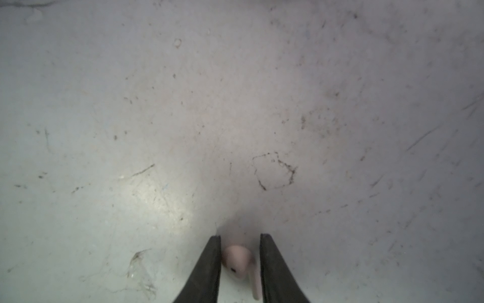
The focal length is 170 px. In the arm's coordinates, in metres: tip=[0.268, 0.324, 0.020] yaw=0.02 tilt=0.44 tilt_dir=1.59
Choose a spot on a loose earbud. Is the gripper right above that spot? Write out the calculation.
Loose earbud: pixel (236, 258)
Where the gripper would land: (240, 241)
Error right in the image ~ -0.002 m
Error up in the image ~ -0.007 m
Image right, in the arm's axes = (cos(yaw), sin(yaw)) = (cos(0.02), sin(0.02)) = (1.000, 0.020)
Image up, in the arm's axes = (-sin(yaw), cos(yaw)) = (-0.020, 1.000)
Move = error right * image right + error up * image up = -0.002 * (1.000, 0.020) + (-0.007) * (-0.020, 1.000) = (-0.002, -0.007) m
New position = tip + move = (0.268, 0.324) + (-0.002, -0.007) = (0.266, 0.317) m
Distance to move = sqrt((-0.002)**2 + (-0.007)**2) = 0.007 m
Lined up (within 0.02 m)? 0.007 < 0.02, so yes
